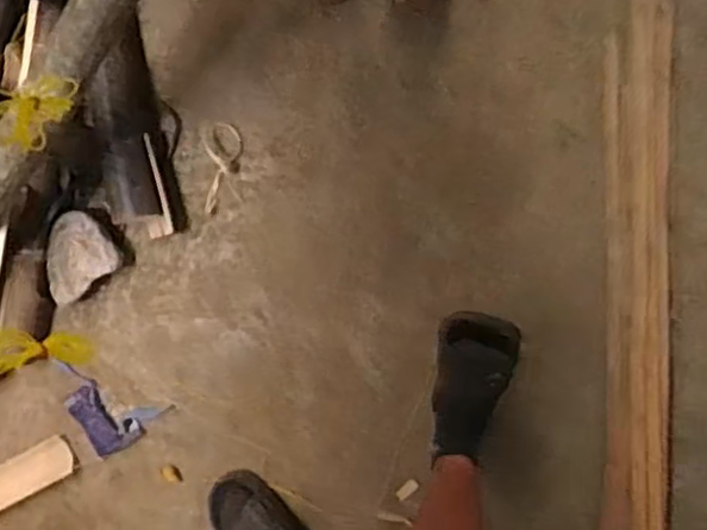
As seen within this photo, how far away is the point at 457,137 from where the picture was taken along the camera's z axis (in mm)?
1228

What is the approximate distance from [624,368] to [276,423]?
0.538m

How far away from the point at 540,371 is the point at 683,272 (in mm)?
273

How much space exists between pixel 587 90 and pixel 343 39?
14.99 inches

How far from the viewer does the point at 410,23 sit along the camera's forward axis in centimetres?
118.9

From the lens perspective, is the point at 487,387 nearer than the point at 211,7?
Yes

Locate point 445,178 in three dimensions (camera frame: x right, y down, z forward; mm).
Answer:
(144, -135, 1231)

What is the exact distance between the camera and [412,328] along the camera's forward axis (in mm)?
1244

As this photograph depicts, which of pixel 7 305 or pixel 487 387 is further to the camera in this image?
pixel 7 305

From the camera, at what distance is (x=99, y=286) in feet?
4.084

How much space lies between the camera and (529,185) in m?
1.206

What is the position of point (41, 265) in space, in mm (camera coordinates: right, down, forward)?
(-479, 1, 1208)

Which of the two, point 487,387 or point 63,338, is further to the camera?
point 63,338

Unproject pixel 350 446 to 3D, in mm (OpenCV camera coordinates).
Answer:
(-5, 287, 1259)

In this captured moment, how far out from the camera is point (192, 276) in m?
1.246

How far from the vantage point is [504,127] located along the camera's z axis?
4.054 feet

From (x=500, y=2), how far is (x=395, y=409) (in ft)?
2.167

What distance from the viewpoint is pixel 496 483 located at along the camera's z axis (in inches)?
53.95

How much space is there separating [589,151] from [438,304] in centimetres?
32.8

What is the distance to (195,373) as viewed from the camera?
1264 millimetres

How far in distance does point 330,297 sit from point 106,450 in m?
0.440
